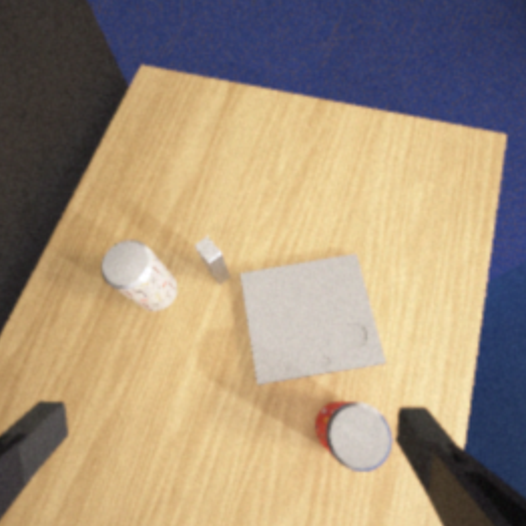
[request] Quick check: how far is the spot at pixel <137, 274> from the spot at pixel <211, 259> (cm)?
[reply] ~9.3 centimeters
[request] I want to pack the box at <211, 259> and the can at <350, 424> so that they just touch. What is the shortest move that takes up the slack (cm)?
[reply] ~22.7 centimeters
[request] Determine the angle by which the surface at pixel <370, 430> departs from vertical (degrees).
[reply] ~90°
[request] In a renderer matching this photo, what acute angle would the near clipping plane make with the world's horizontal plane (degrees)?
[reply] ~21°
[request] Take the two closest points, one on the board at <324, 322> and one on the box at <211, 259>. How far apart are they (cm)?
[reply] ~1.6 centimeters
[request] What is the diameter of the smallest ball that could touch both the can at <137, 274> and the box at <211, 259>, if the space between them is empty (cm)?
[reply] ~5.2 centimeters
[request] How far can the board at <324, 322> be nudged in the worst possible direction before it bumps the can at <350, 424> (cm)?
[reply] ~3.7 centimeters
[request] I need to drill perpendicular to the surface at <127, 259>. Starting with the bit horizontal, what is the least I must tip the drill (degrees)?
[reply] ~90°
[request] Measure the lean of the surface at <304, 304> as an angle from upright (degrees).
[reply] ~90°
